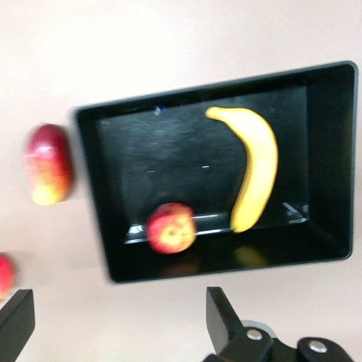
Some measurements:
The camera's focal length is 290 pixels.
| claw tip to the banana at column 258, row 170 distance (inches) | 12 |
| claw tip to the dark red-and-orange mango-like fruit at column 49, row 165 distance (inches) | 11 |
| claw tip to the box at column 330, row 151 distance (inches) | 14 |
